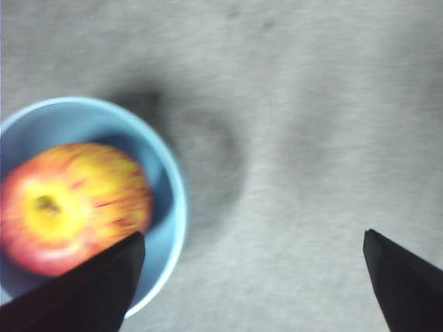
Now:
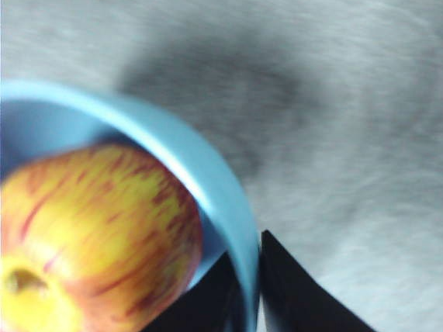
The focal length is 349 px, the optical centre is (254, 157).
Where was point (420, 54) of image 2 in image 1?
[250, 101]
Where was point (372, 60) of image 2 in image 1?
[227, 106]
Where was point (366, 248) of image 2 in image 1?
[239, 217]
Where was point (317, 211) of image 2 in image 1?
[208, 198]
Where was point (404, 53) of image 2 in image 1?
[242, 101]
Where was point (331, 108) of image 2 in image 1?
[208, 134]
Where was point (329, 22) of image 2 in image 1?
[201, 88]
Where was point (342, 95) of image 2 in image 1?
[213, 126]
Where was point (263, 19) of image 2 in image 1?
[164, 88]
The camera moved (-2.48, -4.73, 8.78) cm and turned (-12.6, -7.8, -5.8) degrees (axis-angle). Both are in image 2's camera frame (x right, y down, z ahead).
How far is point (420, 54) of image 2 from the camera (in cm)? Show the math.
Match in image 1: (250, 101)
Lens distortion: small
With the camera's turn undone = (250, 101) rotated by (12.6, 7.8, 5.8) degrees = (309, 19)
Shift in x = 309 − 420 = -111 px
Pixels from centre = 309 − 254 = 55 px
Depth = (focal length × move right − pixels from centre × move ahead) / shift = (349 × (-2.48) − 55 × 8.78) / (-111) = (-865.52 − 482.9) / (-111) = -1348.42 / (-111) = 12.1 cm
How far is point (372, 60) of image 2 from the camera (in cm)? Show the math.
Match in image 1: (227, 106)
Lens distortion: small
With the camera's turn undone = (227, 106) rotated by (12.6, 7.8, 5.8) degrees = (284, 23)
Shift in x = 284 − 372 = -88 px
Pixels from centre = 284 − 254 = 30 px
Depth = (focal length × move right − pixels from centre × move ahead) / shift = (349 × (-2.48) − 30 × 8.78) / (-88) = (-865.52 − 263.4) / (-88) = -1128.92 / (-88) = 12.8 cm
